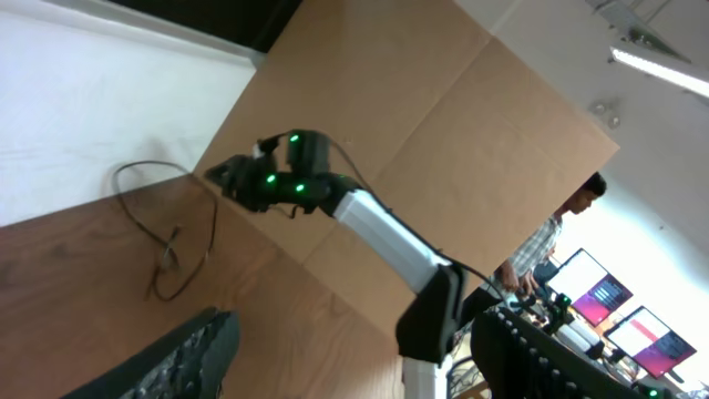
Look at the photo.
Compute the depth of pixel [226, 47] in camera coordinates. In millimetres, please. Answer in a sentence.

From the lens, pixel [226, 47] is about 774 mm away.

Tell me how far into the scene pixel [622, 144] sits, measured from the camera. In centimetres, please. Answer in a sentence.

The estimated depth of pixel [622, 144] from the camera is 338.7 cm.

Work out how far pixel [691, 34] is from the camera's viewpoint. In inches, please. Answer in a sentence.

From the viewpoint of this photo, pixel [691, 34] is 110.8 in away.

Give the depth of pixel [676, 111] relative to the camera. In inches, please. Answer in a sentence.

Pixel [676, 111] appears at a camera distance of 127.6 in.

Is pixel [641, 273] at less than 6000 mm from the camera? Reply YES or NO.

YES

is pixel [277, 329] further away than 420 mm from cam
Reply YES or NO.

YES

